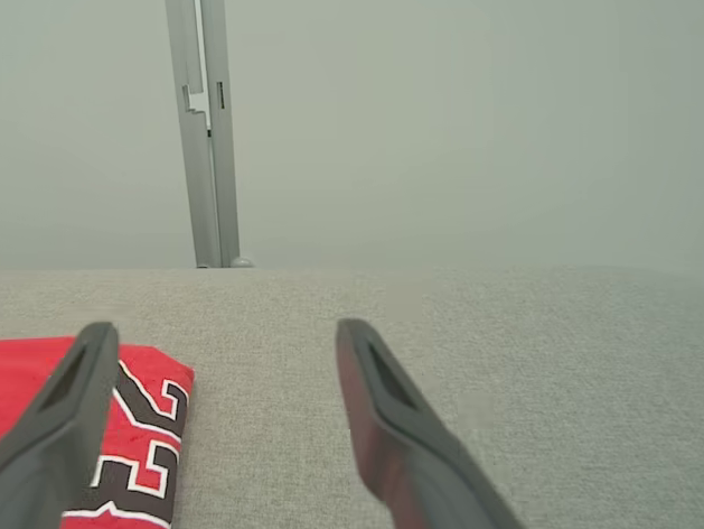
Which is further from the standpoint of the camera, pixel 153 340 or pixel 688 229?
pixel 688 229

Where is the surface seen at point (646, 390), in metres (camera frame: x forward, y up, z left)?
(0.371, -0.075, -0.168)

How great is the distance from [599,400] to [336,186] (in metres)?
0.52

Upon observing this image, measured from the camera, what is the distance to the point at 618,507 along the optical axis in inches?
11.19

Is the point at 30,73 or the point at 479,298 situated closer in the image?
the point at 479,298

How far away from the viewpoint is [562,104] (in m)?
0.79

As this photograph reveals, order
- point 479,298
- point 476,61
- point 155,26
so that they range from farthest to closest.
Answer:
point 476,61 > point 155,26 > point 479,298

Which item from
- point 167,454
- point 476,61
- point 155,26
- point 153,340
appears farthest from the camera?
point 476,61

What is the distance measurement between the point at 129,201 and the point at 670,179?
2.411ft

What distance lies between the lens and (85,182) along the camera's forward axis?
0.78 metres

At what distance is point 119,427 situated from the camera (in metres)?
0.25

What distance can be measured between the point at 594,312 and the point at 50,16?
0.72 m

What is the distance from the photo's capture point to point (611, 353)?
40.6cm

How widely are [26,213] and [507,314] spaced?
71.3 centimetres

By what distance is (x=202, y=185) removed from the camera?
2.599 feet

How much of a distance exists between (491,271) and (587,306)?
80 millimetres

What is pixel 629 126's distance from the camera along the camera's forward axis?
807mm

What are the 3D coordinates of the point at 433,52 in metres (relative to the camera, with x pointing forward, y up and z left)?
(0.753, 0.266, -0.097)

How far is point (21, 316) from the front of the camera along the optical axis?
40.3 centimetres

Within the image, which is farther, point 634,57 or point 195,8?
point 634,57

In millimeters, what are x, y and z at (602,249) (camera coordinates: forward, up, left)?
(876, 19, -337)

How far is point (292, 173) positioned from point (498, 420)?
54.6 centimetres

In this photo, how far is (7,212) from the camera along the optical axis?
782 millimetres
